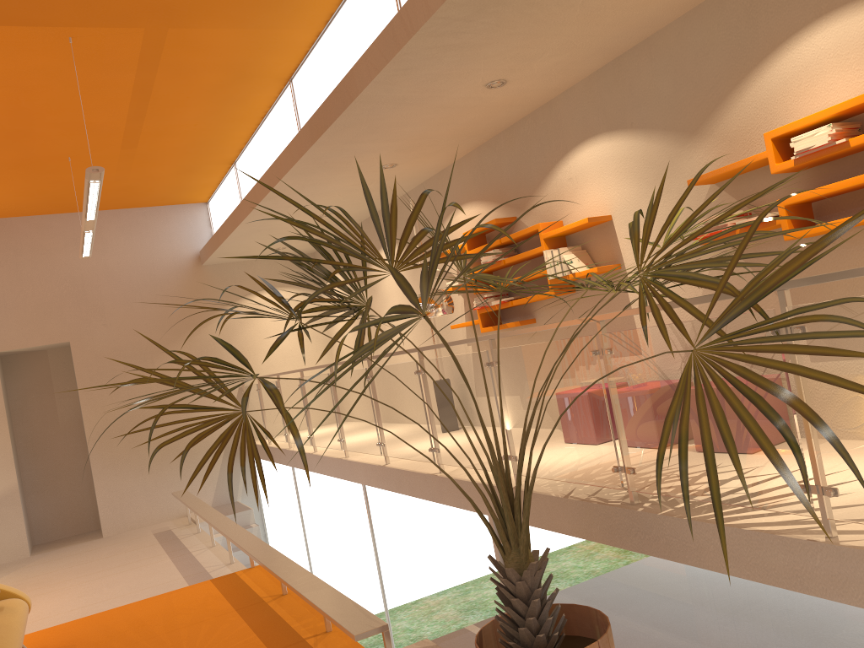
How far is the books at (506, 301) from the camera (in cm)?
648.3
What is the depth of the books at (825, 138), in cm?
371.4
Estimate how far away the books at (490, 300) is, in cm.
674.1
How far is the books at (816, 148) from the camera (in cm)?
370.5
